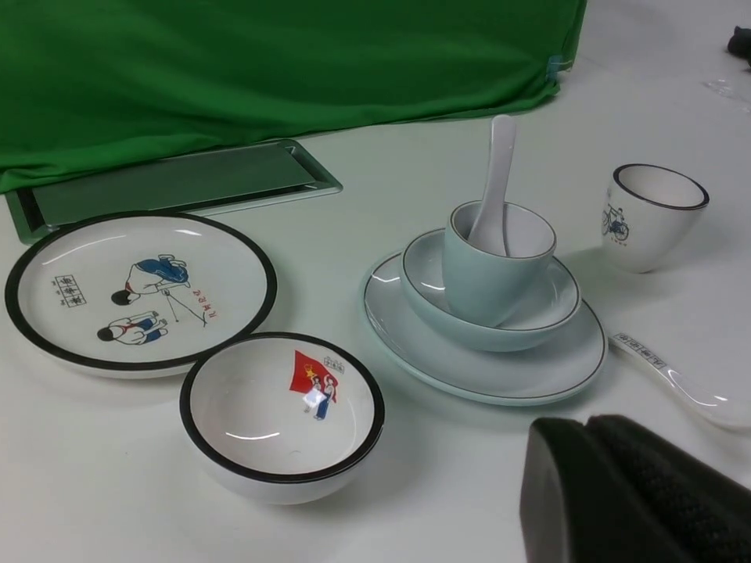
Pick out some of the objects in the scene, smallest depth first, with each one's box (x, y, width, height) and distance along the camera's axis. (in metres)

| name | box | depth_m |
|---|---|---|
| white bowl | [180, 332, 204, 172] | 0.437 |
| light blue cup | [442, 201, 114, 126] | 0.486 |
| white plate | [359, 253, 249, 153] | 0.502 |
| light blue bowl | [400, 229, 182, 123] | 0.516 |
| white spoon | [467, 115, 49, 141] | 0.517 |
| white plate | [5, 213, 272, 165] | 0.527 |
| white cup | [602, 163, 108, 110] | 0.574 |
| green tray | [5, 139, 337, 105] | 0.682 |

